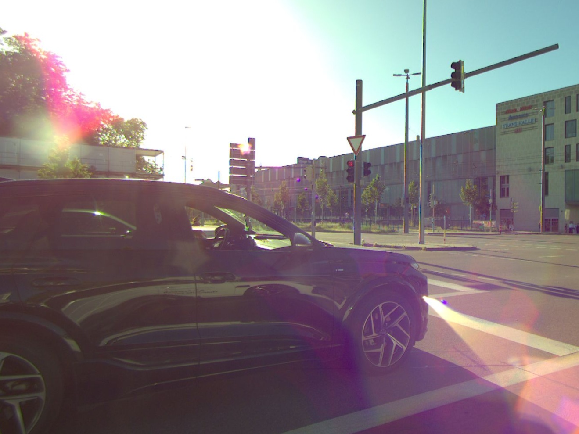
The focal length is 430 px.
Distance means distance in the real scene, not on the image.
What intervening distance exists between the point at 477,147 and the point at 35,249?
79972 mm

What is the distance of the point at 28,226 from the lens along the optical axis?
2.84 m

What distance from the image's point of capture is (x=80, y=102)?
54011 mm

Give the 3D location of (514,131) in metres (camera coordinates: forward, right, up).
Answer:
(67.18, 36.88, 13.41)

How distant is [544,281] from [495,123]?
70.5 meters

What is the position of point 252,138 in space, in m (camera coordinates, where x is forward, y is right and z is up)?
(33.90, -2.81, 5.82)

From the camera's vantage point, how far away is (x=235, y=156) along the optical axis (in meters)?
33.4

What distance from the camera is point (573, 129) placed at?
2320 inches

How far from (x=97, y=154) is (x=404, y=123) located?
31.1m

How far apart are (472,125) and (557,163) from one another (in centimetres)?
1775

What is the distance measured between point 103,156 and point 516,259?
42925mm

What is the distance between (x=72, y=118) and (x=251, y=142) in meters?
29.2

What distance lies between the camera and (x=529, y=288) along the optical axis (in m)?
7.86

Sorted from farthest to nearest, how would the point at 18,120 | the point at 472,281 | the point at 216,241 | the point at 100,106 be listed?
the point at 100,106 → the point at 18,120 → the point at 472,281 → the point at 216,241

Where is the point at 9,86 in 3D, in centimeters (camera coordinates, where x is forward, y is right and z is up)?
(4882, -2914, 1320)

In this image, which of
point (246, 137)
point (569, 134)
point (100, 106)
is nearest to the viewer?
point (246, 137)

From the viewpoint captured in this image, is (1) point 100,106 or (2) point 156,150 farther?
(1) point 100,106

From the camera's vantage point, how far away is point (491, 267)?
11.0 metres

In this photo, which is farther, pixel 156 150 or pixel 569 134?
pixel 569 134

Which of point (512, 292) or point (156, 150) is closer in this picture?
point (512, 292)

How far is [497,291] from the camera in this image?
7602mm

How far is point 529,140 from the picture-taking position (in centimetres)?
6492

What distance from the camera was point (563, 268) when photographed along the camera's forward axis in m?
10.6
